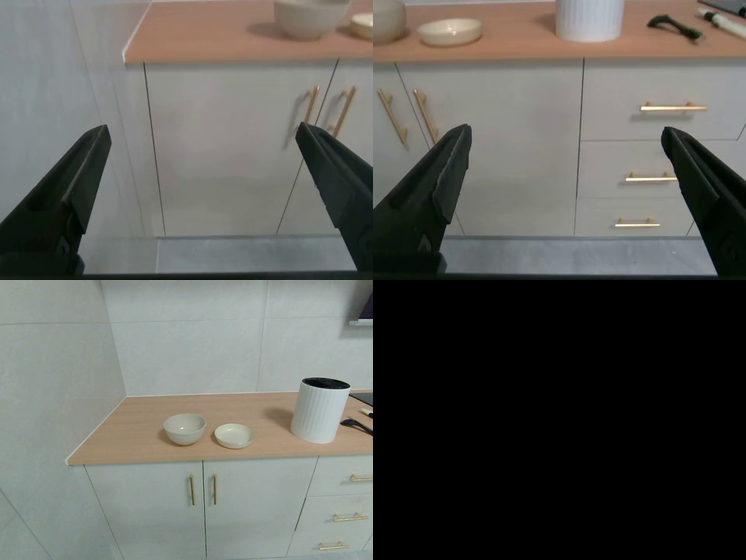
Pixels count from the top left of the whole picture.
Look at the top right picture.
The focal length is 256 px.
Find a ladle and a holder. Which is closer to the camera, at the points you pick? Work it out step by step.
Ladle: at (675, 25), depth ≈ 54.7 cm
Holder: at (590, 19), depth ≈ 47.2 cm
Compare the depths: 47.2 < 54.7
Closer: holder
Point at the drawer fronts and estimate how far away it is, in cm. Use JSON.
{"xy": [674, 106], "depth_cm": 55.9}
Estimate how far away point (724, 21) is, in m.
0.579
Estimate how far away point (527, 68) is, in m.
0.506
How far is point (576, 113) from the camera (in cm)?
57.1
